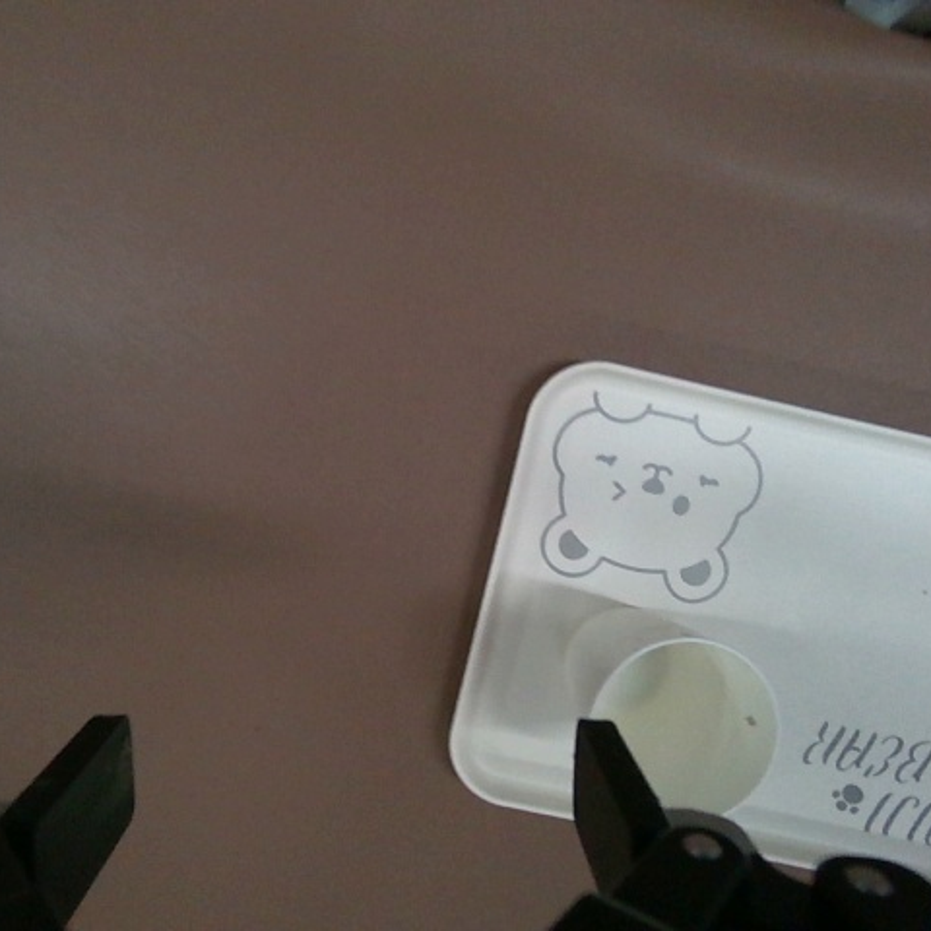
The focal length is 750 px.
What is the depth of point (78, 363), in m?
0.359
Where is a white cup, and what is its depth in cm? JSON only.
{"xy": [693, 708], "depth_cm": 36.6}
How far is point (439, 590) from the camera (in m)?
0.370
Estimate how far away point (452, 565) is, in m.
0.369
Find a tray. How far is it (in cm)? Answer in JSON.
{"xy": [844, 561], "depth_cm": 36.7}
